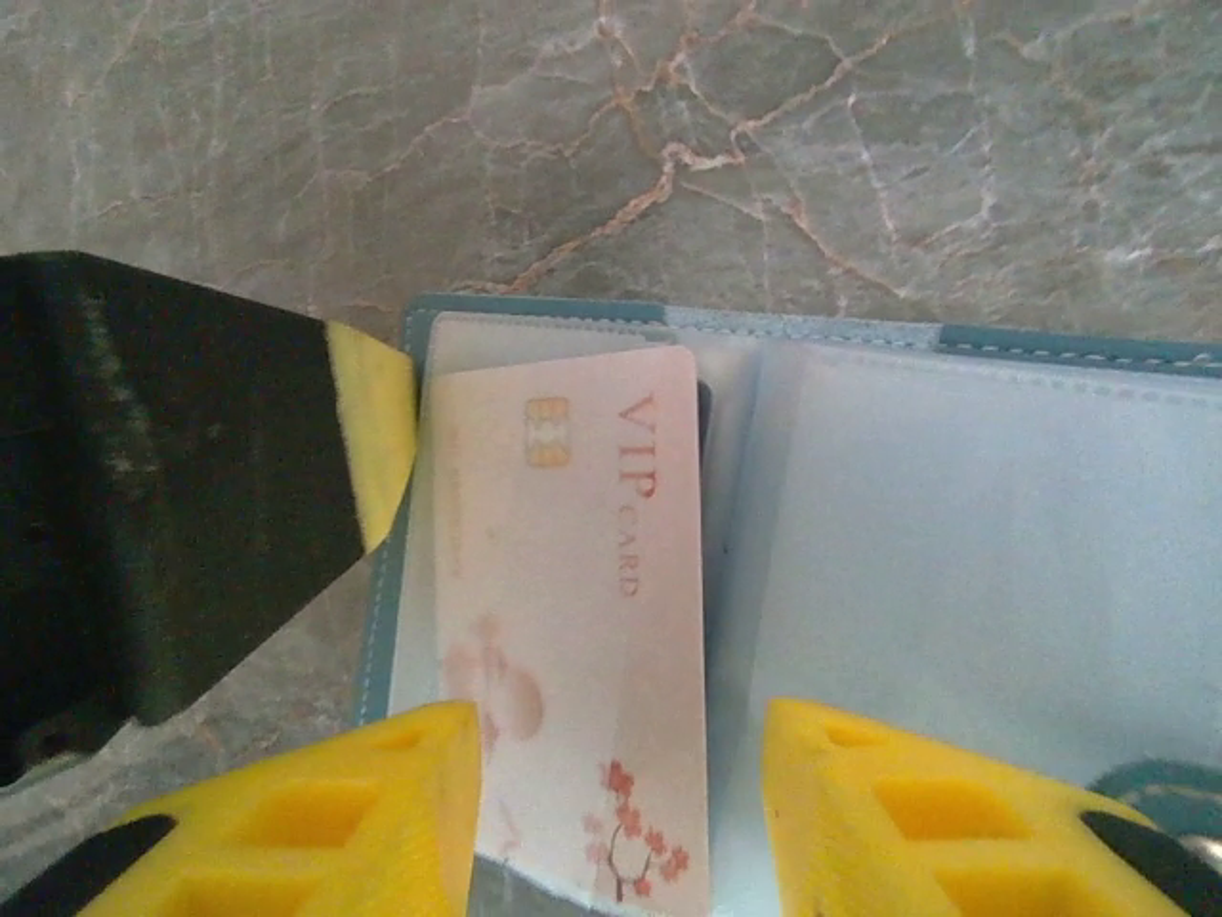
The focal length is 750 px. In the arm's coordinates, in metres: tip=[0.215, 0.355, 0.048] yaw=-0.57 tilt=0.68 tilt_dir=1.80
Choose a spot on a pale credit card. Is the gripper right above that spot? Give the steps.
Pale credit card: at (566, 482)
Going straight down, the gripper lands at: (688, 689)
Offset right in the image ≈ -0.022 m
Offset up in the image ≈ 0.030 m
Image right, in the arm's axes = (cos(yaw), sin(yaw)) = (cos(-0.57), sin(-0.57)) = (0.842, -0.540)
Image up, in the arm's axes = (-sin(yaw), cos(yaw)) = (0.540, 0.842)
Move = offset right × image right + offset up × image up = -0.022 × (0.842, -0.540) + 0.030 × (0.540, 0.842) = (-0.002, 0.037) m
New position = tip + move = (0.215, 0.355) + (-0.002, 0.037) = (0.213, 0.392) m
Length of the move = √((-0.002)² + 0.037²) = 0.037 m
Lined up (within 0.02 m)? 0.037 ≥ 0.02, so no
